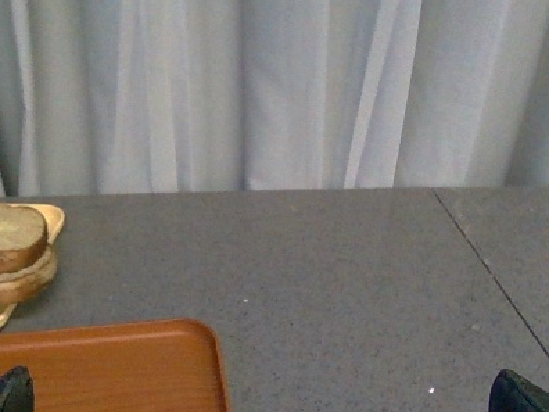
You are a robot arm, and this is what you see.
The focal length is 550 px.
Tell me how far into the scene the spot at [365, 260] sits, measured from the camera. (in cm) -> Looks like 57.3 cm.
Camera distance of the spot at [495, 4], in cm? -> Around 59.9 cm.
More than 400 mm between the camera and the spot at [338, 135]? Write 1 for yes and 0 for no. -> 1
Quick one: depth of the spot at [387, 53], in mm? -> Roughly 613 mm.
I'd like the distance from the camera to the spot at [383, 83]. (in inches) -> I'd estimate 25.0 in.
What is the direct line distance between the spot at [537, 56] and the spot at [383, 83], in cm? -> About 19.7 cm.
